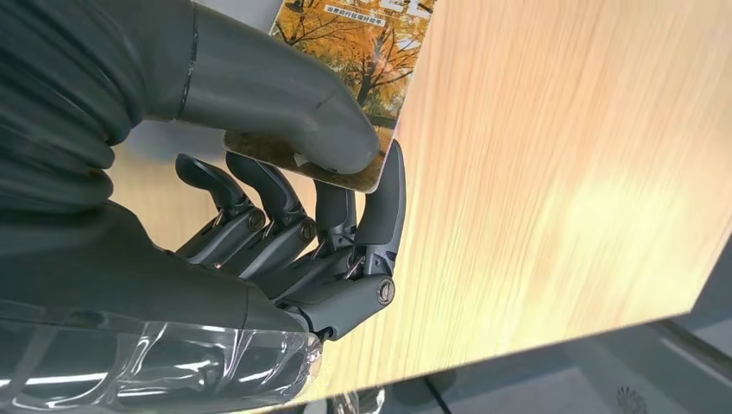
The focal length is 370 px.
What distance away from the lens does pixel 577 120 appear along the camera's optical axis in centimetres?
26.1

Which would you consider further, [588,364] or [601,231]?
[588,364]

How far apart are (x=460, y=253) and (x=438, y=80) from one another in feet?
0.414

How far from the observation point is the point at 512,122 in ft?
0.796

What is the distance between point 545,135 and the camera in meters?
0.257

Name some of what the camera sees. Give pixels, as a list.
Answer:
- card (368, 47)

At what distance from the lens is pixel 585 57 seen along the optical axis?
24.1cm

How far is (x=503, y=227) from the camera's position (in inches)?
10.99

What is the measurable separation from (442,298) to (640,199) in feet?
0.660

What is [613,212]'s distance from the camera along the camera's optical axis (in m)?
0.317

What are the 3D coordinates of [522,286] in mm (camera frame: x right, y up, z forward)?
(134, -64, 317)

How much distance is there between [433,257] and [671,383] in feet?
3.721

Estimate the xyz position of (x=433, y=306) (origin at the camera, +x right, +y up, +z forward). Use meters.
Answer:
(0.053, -0.074, 0.289)

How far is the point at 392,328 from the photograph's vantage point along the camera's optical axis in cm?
28.4

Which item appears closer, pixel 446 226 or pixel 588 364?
pixel 446 226

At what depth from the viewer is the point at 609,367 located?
43.75 inches

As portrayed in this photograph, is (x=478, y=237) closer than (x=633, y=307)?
Yes

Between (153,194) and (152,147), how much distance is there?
0.024 m
